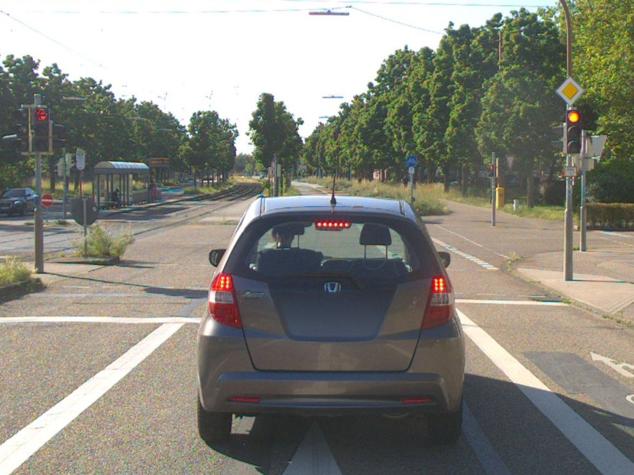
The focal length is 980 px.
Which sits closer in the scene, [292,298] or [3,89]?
[292,298]

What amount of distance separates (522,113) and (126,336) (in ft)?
141

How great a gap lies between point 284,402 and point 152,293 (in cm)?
1007

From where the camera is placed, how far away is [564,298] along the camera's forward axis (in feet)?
52.5

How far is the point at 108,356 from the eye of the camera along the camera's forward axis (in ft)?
31.3

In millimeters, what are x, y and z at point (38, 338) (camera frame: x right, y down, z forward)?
(-2976, 1029, 10660)

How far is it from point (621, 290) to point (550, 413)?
10.0 metres

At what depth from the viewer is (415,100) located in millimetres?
78166

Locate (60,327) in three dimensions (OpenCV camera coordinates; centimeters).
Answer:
(-298, 99, 1156)

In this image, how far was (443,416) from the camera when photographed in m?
5.98

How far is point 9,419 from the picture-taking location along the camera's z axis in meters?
6.80

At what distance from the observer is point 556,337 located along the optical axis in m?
11.1

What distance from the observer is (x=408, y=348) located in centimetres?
572

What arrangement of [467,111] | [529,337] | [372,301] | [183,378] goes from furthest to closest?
1. [467,111]
2. [529,337]
3. [183,378]
4. [372,301]

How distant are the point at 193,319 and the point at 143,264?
32.5ft

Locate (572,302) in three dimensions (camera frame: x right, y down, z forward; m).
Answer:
(4.04, 0.97, 15.36)

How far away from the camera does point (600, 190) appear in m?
49.0

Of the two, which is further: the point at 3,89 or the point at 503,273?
the point at 3,89

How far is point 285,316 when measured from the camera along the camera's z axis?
18.8 ft

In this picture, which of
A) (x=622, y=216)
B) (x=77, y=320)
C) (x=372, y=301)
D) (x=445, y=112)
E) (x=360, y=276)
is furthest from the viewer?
(x=445, y=112)

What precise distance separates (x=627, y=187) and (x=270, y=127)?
20.2m

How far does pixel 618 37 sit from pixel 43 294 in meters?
44.8

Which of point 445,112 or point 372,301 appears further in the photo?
point 445,112
